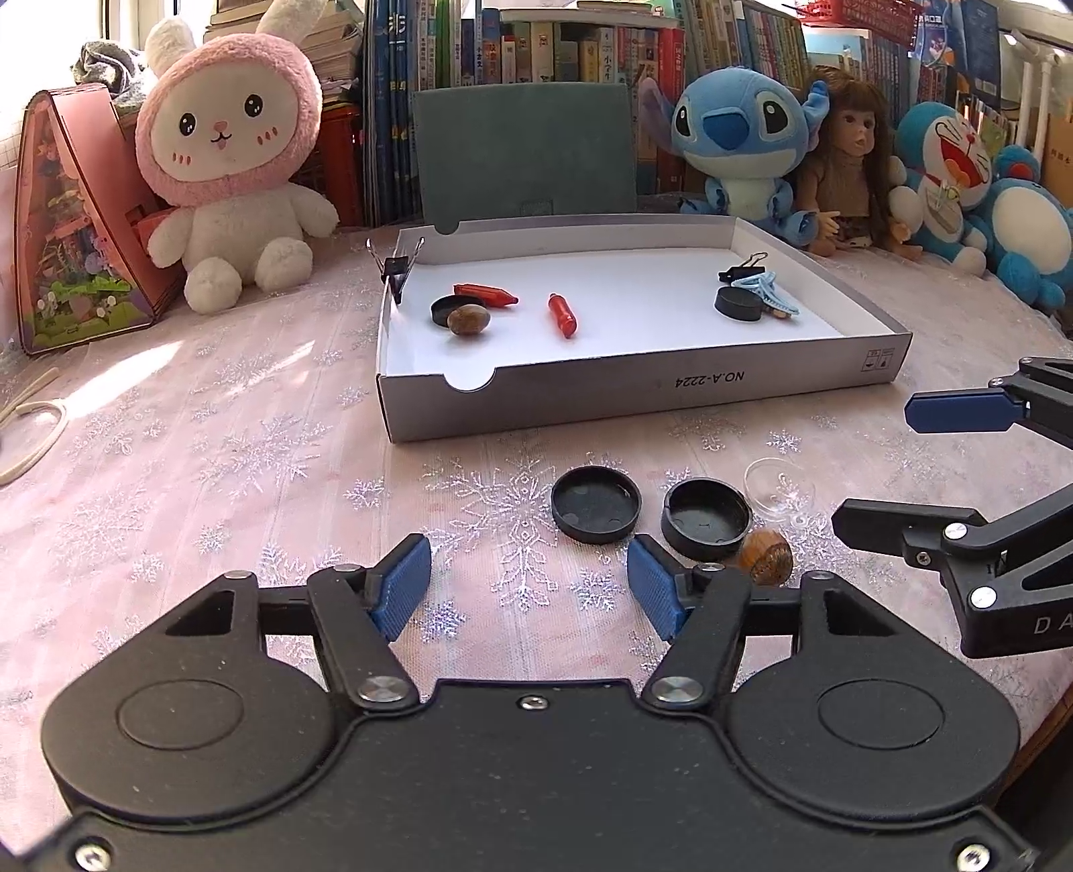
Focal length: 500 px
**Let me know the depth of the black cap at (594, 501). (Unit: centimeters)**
18.8

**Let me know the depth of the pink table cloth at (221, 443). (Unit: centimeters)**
21.3

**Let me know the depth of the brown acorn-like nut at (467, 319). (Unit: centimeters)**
27.7

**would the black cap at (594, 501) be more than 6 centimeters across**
no

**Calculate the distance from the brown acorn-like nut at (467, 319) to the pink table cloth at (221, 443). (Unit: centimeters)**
15.0

